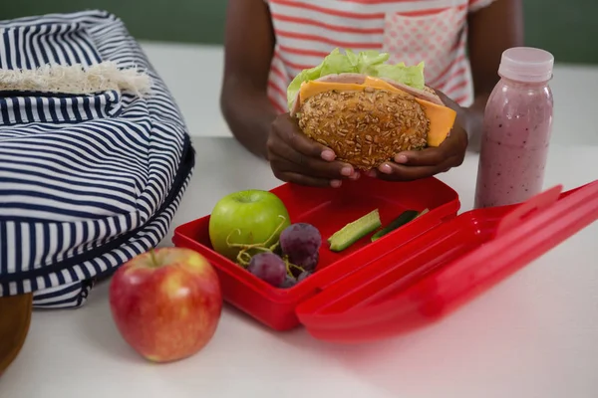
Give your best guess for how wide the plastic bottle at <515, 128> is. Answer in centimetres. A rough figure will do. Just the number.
5
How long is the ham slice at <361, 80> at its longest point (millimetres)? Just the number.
113
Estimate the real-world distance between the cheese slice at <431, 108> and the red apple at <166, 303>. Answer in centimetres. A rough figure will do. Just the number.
29
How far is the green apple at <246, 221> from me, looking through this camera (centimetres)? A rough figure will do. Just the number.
83
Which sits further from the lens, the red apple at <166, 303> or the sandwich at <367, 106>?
sandwich
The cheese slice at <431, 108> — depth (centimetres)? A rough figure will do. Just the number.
89
